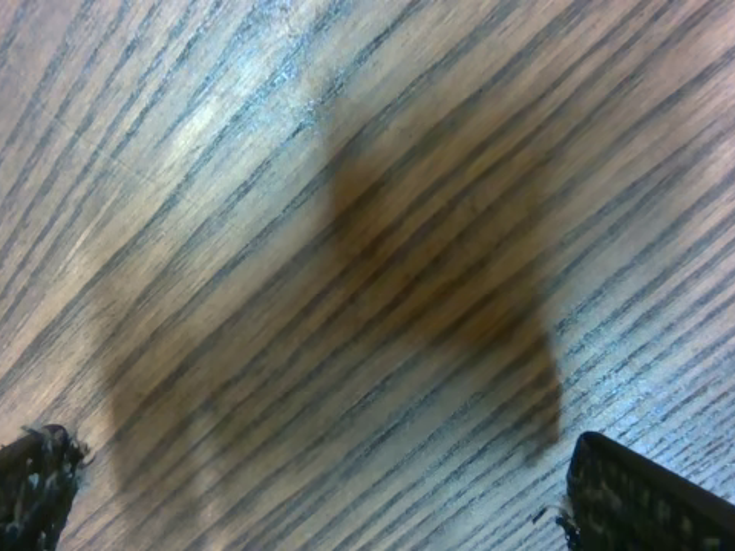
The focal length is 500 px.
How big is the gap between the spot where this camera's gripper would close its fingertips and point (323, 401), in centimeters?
1.4

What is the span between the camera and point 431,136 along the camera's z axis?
3.58 inches

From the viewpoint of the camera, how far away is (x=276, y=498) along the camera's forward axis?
0.114 m

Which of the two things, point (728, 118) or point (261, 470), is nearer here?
point (728, 118)

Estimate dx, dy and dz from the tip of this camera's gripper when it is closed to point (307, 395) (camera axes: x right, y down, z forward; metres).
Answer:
(-0.006, -0.009, 0.012)

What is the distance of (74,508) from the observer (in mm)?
118

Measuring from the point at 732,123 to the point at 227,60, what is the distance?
0.089 m

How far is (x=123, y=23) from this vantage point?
87 millimetres

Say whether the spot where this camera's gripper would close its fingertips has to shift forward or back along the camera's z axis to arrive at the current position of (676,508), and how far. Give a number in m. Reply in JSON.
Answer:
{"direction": "back", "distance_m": 0.023}

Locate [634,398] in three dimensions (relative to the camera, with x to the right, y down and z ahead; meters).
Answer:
(0.054, 0.025, 0.104)

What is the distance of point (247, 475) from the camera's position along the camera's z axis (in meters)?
0.113

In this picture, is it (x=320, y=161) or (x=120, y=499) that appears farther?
(x=120, y=499)

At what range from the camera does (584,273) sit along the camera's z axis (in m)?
0.097

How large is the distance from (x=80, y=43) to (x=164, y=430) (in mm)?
82

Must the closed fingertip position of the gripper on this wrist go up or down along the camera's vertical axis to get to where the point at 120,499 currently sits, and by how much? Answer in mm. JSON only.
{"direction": "down", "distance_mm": 20}

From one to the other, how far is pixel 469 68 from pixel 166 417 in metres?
0.096

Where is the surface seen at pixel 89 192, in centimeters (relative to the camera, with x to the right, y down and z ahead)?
(-5.6, -1.7, 9.6)

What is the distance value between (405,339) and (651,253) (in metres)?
0.048

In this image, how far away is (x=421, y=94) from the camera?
8.9 centimetres

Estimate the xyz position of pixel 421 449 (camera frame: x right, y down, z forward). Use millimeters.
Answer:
(12, 38, 109)

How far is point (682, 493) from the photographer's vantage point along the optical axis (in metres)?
0.072

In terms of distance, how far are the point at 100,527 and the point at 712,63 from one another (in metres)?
0.162

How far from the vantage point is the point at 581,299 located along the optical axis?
98mm

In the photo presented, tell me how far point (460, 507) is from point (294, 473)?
38 mm

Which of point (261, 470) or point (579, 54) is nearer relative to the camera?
point (579, 54)
